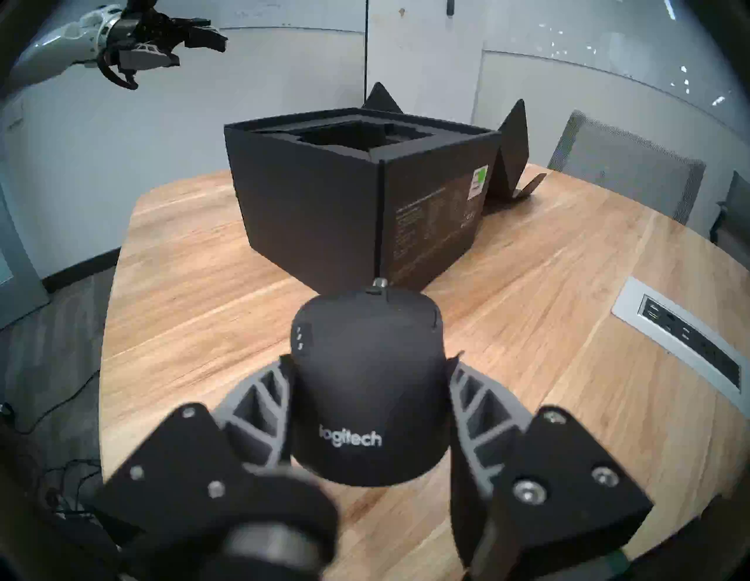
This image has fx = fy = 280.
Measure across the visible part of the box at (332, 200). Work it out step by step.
Physical span ≈ 28.9 cm
Opposite edges: (239, 203), (484, 196)
Span in the image = √((484 − 239)² + (203 − 196)²) = 245 px
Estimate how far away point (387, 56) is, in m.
1.717
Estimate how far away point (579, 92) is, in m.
1.816
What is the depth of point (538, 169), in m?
0.759
